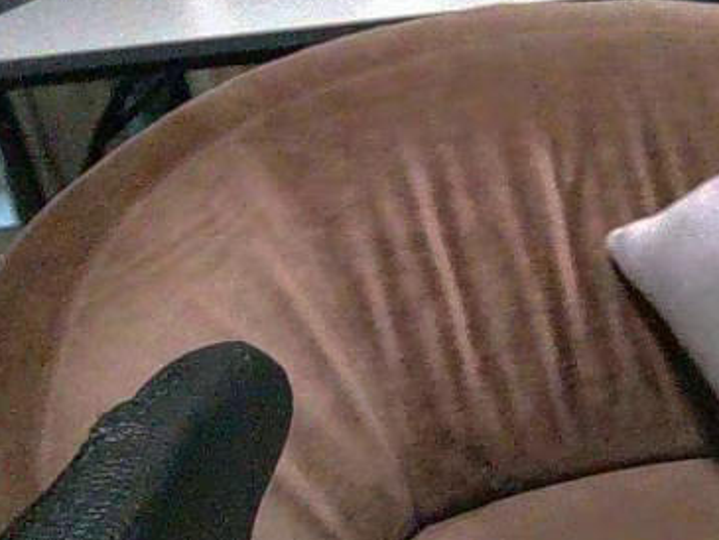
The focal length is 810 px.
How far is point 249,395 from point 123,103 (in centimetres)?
93.9

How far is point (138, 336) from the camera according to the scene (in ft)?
1.669

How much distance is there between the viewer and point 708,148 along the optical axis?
24.26 inches

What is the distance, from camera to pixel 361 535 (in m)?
0.613

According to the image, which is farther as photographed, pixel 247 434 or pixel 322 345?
pixel 322 345

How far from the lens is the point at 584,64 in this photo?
64.1cm

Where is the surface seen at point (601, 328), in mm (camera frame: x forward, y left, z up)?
(629, -196, -46)

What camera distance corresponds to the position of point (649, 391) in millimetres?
636

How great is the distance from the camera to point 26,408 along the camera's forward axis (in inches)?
18.23

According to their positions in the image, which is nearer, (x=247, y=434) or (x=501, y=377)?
(x=247, y=434)

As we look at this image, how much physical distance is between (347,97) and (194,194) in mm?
142

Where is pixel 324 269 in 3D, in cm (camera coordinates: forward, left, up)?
(59.7, 2.3, 0.0)

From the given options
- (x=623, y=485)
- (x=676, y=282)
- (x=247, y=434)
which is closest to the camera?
(x=247, y=434)

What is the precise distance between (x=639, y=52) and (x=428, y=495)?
1.310 ft

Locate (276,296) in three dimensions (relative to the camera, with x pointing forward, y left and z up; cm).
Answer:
(57.5, 5.5, -1.9)

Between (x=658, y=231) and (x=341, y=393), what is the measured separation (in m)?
0.260

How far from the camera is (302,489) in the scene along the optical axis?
22.20 inches

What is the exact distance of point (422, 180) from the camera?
621 millimetres

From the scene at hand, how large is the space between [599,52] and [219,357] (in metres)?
0.619

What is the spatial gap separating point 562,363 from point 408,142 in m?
0.212

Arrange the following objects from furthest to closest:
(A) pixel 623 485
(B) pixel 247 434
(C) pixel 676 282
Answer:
(A) pixel 623 485 → (C) pixel 676 282 → (B) pixel 247 434

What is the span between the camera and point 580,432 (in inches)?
25.58

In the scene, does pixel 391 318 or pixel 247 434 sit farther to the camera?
pixel 391 318
